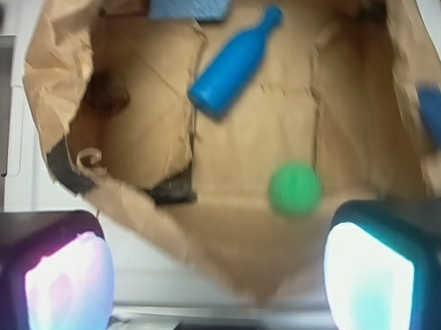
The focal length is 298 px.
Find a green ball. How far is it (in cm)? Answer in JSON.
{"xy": [295, 189], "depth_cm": 22.2}
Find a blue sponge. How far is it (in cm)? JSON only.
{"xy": [191, 2], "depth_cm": 25.9}
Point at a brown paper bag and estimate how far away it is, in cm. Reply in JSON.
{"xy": [57, 84], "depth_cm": 16.0}
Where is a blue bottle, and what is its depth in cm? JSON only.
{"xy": [232, 67], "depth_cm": 24.3}
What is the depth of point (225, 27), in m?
0.275
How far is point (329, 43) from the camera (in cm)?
27.1
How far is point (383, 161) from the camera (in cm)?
24.7
